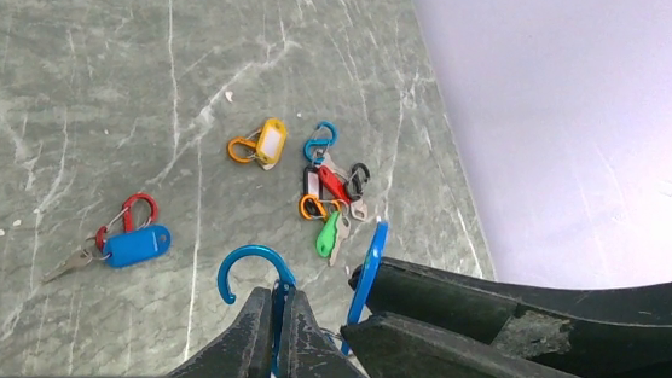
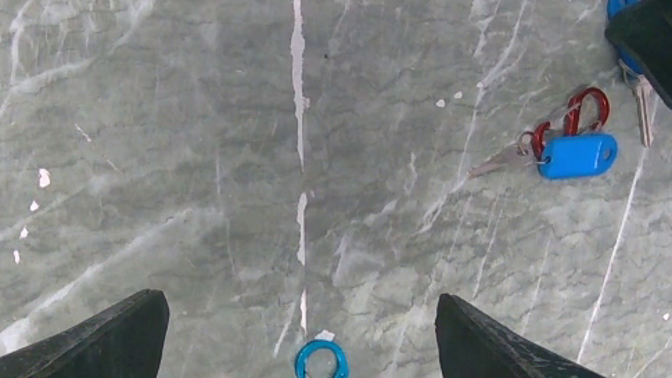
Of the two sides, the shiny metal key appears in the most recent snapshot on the right.
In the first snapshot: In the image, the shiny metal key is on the left.
